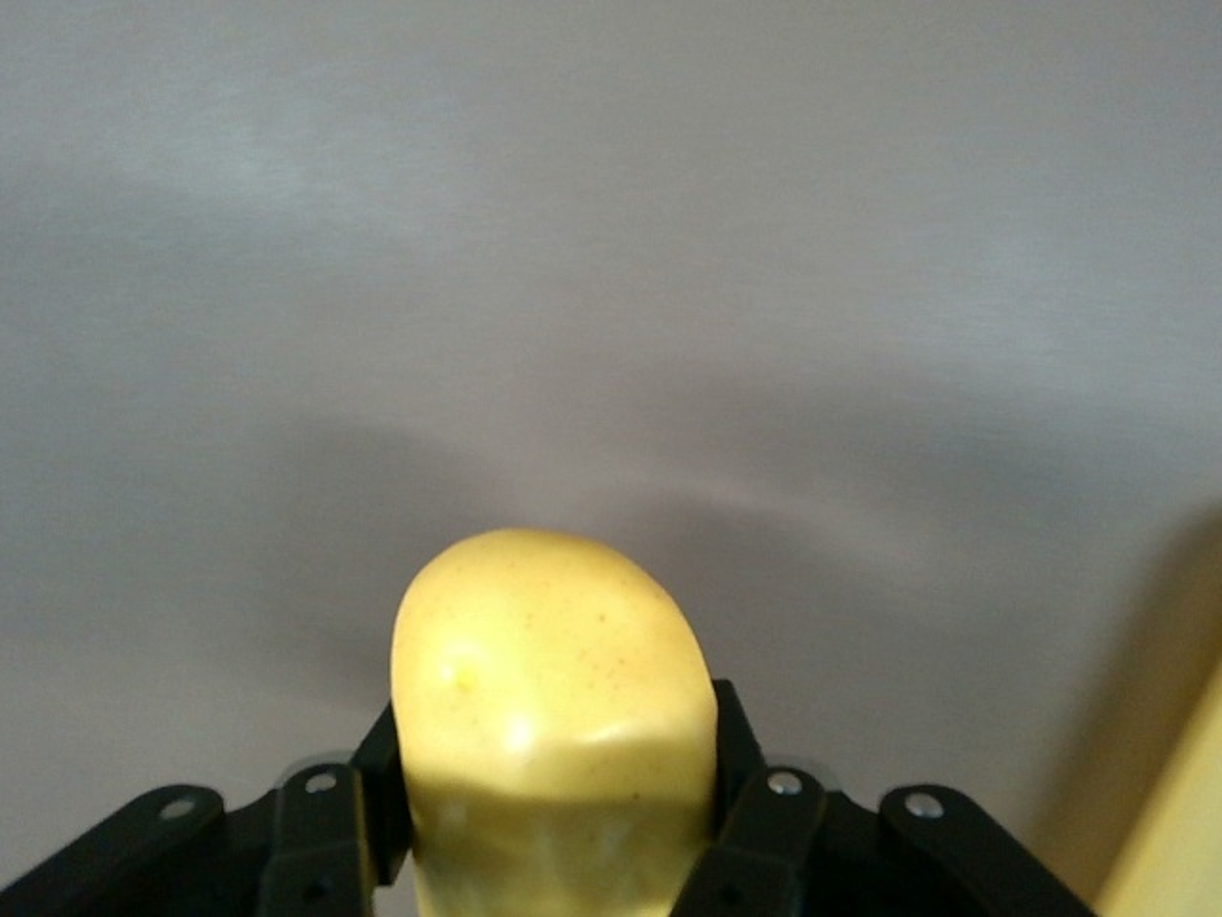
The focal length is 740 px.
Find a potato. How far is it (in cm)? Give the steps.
Pixel: (554, 698)
Endpoints: (398, 723), (715, 723)
Size in pixels = 715 - 398 = 317 px
Physical size ~ 5.5 cm
Distance from the camera = focal length * physical size / size in pixels = 740 * 5.5 / 317 = 12.8 cm
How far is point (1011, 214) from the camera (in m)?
0.20
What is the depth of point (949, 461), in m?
0.21
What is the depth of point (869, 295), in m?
0.20
